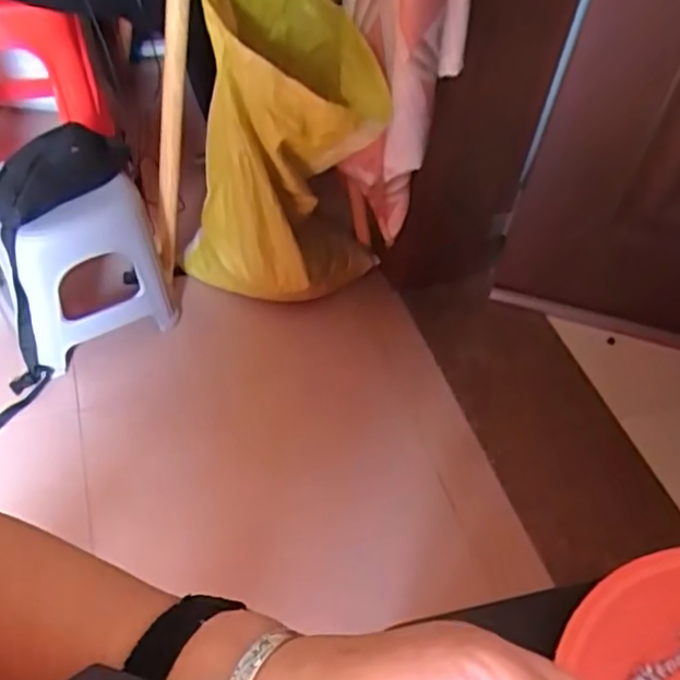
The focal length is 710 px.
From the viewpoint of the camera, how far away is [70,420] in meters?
1.30

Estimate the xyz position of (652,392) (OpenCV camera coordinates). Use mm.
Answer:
(625, 108, 1482)

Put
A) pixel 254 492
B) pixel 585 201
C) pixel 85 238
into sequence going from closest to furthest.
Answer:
pixel 85 238, pixel 254 492, pixel 585 201

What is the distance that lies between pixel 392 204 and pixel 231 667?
1.24 m

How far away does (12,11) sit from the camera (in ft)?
4.23

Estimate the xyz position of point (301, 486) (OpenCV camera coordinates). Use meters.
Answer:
(-0.075, 0.278, 1.332)

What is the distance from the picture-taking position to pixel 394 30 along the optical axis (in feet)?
3.63

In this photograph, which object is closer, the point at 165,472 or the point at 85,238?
the point at 85,238

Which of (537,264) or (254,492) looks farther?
(537,264)

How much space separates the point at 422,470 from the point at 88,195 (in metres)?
0.78

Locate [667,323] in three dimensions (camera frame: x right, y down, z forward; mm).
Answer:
(668, -31, 1517)

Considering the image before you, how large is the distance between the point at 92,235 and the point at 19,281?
148mm

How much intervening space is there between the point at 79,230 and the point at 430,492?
78.3cm

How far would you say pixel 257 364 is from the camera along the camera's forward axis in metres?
1.42

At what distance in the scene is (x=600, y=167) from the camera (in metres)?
1.41

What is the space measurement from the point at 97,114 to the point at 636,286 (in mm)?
1237

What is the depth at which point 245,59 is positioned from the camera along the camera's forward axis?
1.06m

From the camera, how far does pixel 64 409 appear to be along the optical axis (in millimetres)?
1305

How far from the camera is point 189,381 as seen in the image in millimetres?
1377

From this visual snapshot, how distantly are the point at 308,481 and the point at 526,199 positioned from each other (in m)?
0.72

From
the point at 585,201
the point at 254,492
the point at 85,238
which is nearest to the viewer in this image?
the point at 85,238

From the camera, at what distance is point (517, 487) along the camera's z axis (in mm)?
1441
